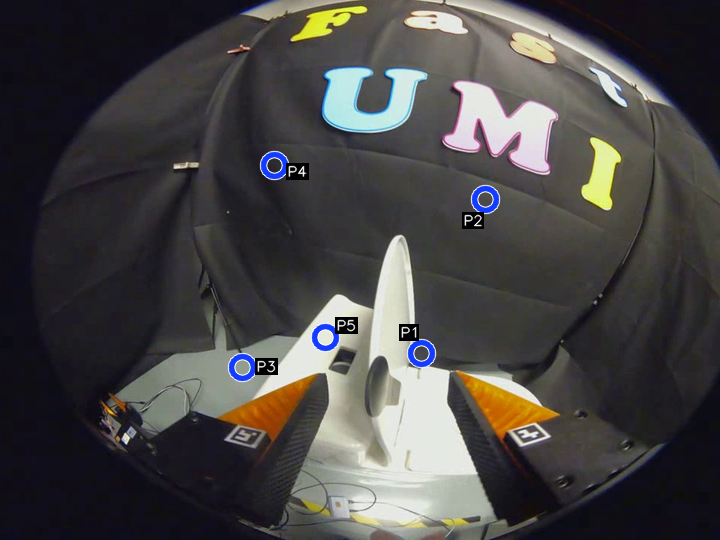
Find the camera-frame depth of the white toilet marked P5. 47.7 centimeters
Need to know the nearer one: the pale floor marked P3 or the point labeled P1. the point labeled P1
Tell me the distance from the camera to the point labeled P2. 68.7 centimeters
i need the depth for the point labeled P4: 80.5 centimeters
